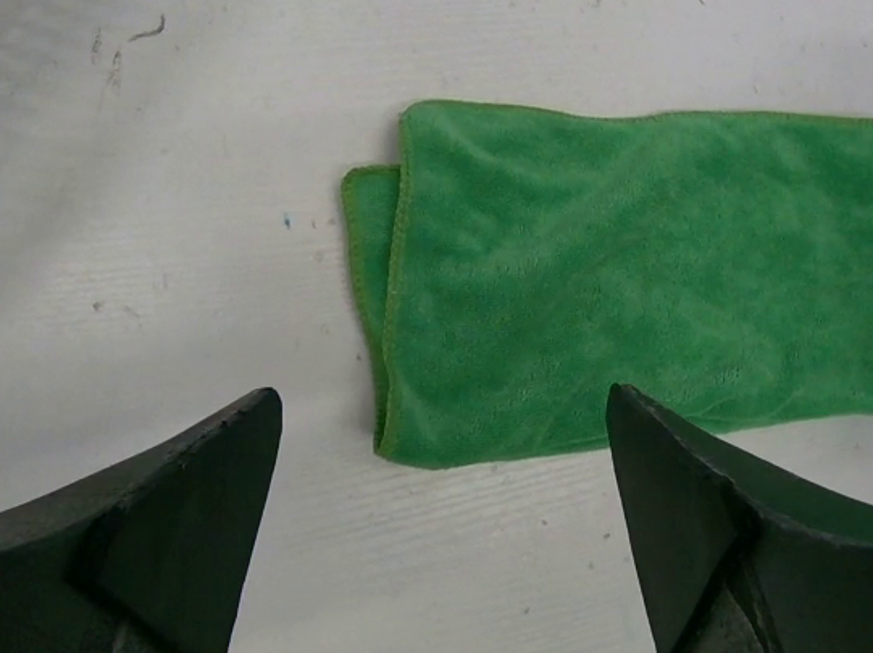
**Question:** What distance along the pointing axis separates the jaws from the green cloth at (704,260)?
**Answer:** 12.9 centimeters

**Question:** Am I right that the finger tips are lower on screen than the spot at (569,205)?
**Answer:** yes

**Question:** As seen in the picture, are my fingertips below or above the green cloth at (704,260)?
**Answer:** below

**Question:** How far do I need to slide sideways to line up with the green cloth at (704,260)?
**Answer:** right: 11.6 centimeters

